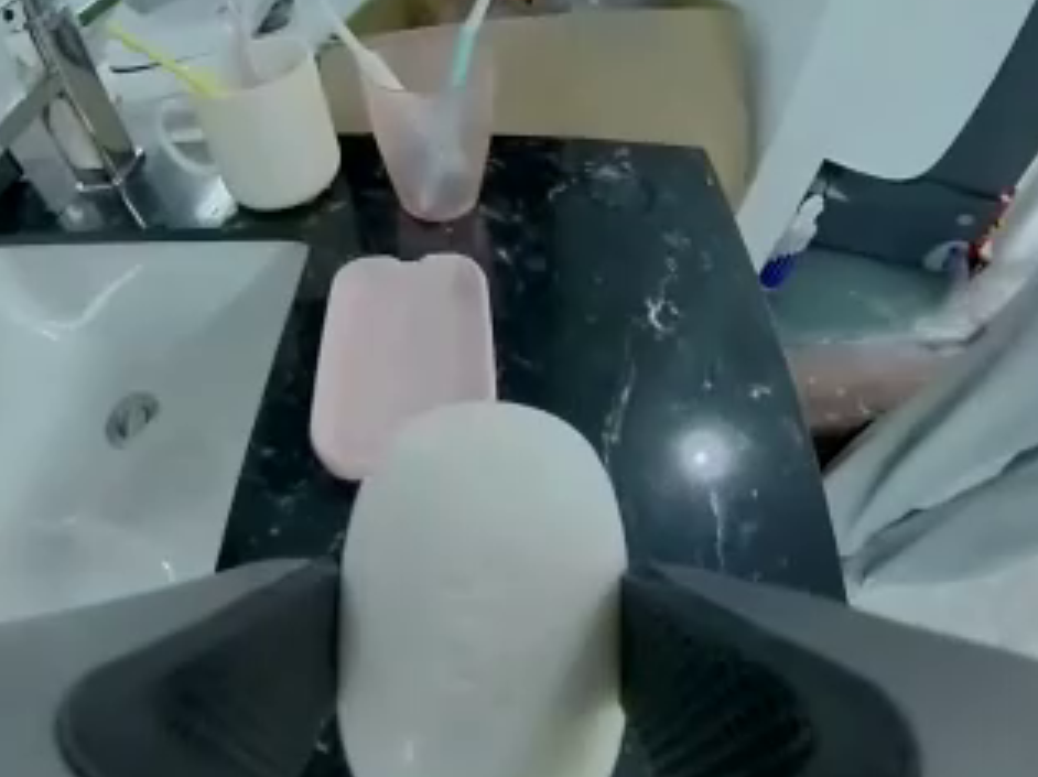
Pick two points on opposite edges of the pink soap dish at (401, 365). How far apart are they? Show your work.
Actual span ≈ 8.9 cm
Edges: (319, 367), (494, 367)
Span in pixels = 494 - 319 = 175 px
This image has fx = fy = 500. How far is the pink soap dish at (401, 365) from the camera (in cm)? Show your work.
Distance = focal length × actual span / span in pixels = 500 × 8.9 / 175 = 25.4 cm
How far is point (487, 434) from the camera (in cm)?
9.8
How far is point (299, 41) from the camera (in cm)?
29.3
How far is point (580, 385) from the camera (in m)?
0.256
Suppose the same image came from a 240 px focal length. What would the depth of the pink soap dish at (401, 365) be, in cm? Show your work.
Distance = focal length × actual span / span in pixels = 240 × 8.9 / 175 = 12.2 cm
